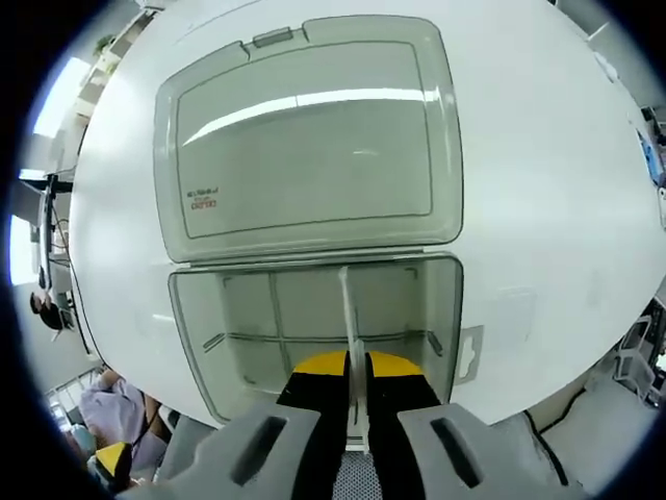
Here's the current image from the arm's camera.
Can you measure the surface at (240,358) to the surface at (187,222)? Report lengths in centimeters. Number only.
11.4
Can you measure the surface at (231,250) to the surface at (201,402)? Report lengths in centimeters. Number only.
20.6
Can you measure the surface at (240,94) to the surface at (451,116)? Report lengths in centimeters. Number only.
10.5
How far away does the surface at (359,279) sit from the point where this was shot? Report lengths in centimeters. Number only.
14.0
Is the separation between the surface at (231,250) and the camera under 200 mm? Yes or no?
Yes.
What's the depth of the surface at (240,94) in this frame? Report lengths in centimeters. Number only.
7.9
